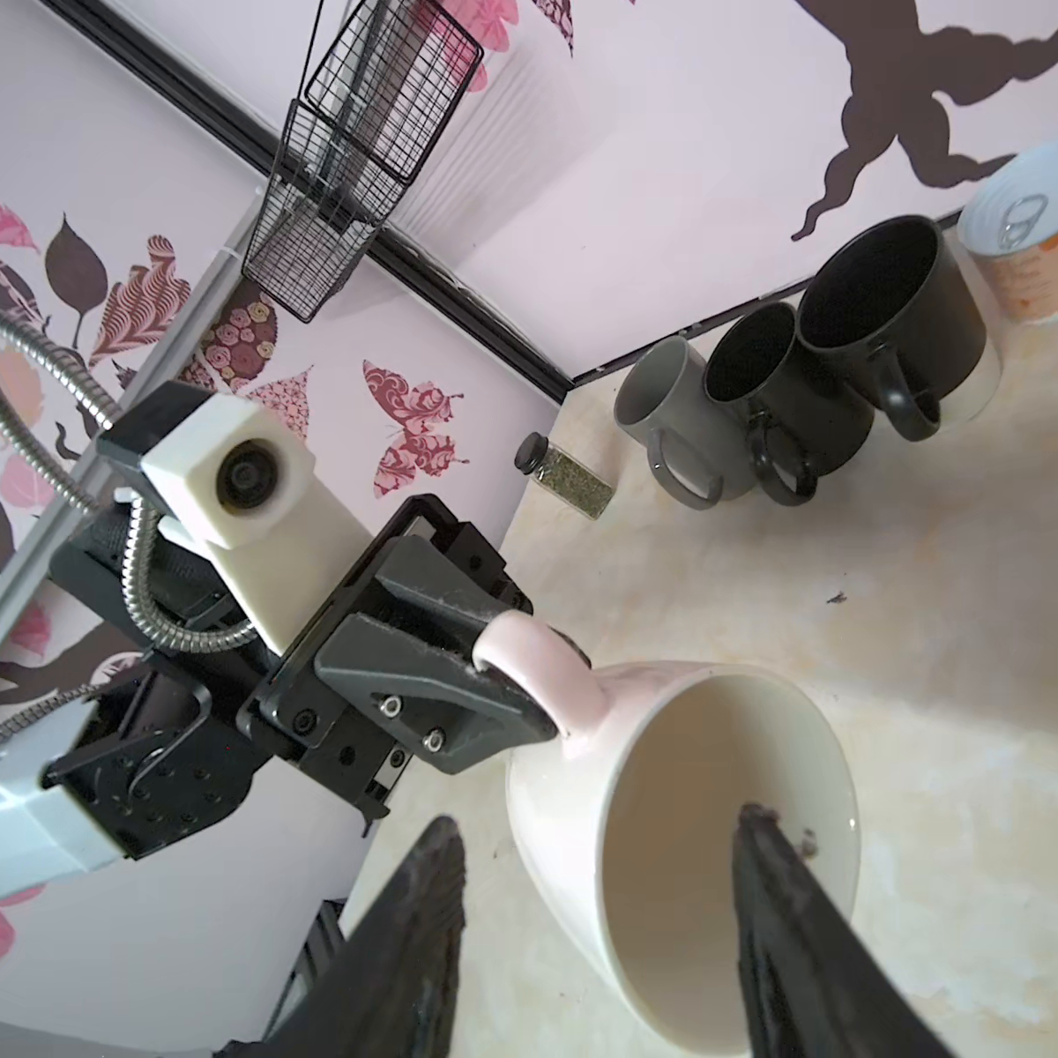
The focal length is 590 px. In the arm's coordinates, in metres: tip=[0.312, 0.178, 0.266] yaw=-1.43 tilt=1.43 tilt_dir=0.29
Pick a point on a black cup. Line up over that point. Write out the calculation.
Black cup: at (797, 406)
Where the gripper would land: right of the picture
Offset right in the picture ≈ 0.022 m (measured parallel to the ground, though from here the point appears left of the landing spot)
Offset up in the picture ≈ 0.300 m
Picture right, in the arm's axes = (cos(yaw), sin(yaw)) = (cos(-1.43), sin(-1.43)) = (0.140, -0.990)
Picture up, in the arm's axes = (-sin(yaw), cos(yaw)) = (0.990, 0.140)
Move = offset right × picture right + offset up × picture up = 0.022 × (0.140, -0.990) + 0.300 × (0.990, 0.140) = (0.300, 0.020) m
New position = tip + move = (0.312, 0.178) + (0.300, 0.020) = (0.612, 0.198) m
Length of the move = √(0.300² + 0.020²) = 0.301 m
Lined up already (within 0.02 m)? 0.301 ≥ 0.02, so no
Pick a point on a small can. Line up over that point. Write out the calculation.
Small can: at (1050, 233)
Where the gripper would land: right of the picture
Offset right in the picture ≈ 0.173 m (measured parallel to the ground, though from here the point appears left of the landing spot)
Offset up in the picture ≈ 0.281 m
Picture right, in the arm's axes = (cos(yaw), sin(yaw)) = (cos(-1.43), sin(-1.43)) = (0.140, -0.990)
Picture up, in the arm's axes = (-sin(yaw), cos(yaw)) = (0.990, 0.140)
Move = offset right × picture right + offset up × picture up = 0.173 × (0.140, -0.990) + 0.281 × (0.990, 0.140) = (0.302, -0.132) m
New position = tip + move = (0.312, 0.178) + (0.302, -0.132) = (0.614, 0.046) m
Length of the move = √(0.302² + (-0.132)²) = 0.330 m
Lined up already (within 0.02 m)? 0.330 ≥ 0.02, so no
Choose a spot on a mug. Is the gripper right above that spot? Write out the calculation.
Mug: at (914, 321)
Where the gripper would land: right of the picture
Offset right in the picture ≈ 0.099 m (measured parallel to the ground, though from here the point appears left of the landing spot)
Offset up in the picture ≈ 0.259 m
Picture right, in the arm's axes = (cos(yaw), sin(yaw)) = (cos(-1.43), sin(-1.43)) = (0.140, -0.990)
Picture up, in the arm's axes = (-sin(yaw), cos(yaw)) = (0.990, 0.140)
Move = offset right × picture right + offset up × picture up = 0.099 × (0.140, -0.990) + 0.259 × (0.990, 0.140) = (0.270, -0.062) m
New position = tip + move = (0.312, 0.178) + (0.270, -0.062) = (0.582, 0.116) m
Length of the move = √(0.270² + (-0.062)²) = 0.277 m
Lined up (within 0.02 m)? 0.277 ≥ 0.02, so no
